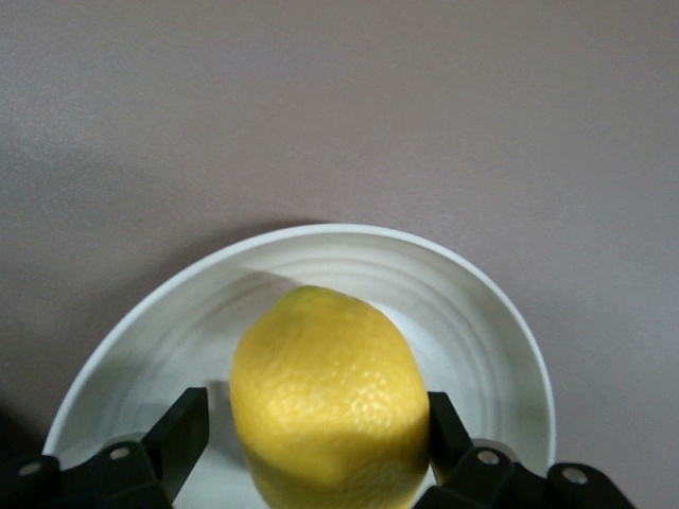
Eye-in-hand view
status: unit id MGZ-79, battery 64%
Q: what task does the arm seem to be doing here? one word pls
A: Grasping
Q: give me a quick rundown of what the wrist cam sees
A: A yellow lemon sits between two black gripper fingers, over a white round dish with faint concentric rings. The dish is on a plain greyish surface with nothing else on it in view.
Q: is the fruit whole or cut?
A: Whole, uncut
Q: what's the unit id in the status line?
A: The unit id is MGZ-79.
Q: Which one is less deep in the scene, the lemon at pixel (330, 399) or the spot at pixel (362, 241)? Return JSON.
A: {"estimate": "lemon at pixel (330, 399)"}
